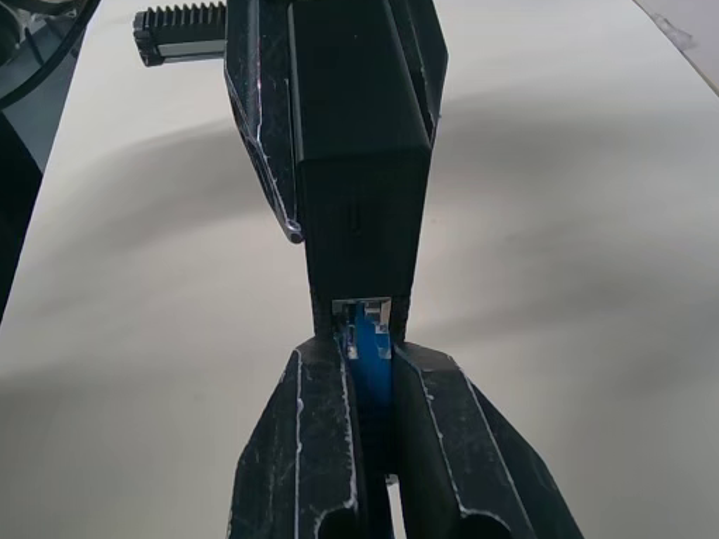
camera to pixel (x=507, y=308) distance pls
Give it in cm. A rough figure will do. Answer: ~22 centimeters.
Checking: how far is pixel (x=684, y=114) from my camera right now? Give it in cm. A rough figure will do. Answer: ~28 centimeters.
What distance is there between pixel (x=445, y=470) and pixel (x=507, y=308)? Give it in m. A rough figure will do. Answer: ~0.16 meters.
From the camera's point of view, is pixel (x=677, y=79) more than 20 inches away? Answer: No.
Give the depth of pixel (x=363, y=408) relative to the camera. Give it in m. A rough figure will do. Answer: ~0.08 meters.
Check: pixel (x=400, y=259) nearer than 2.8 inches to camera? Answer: No.
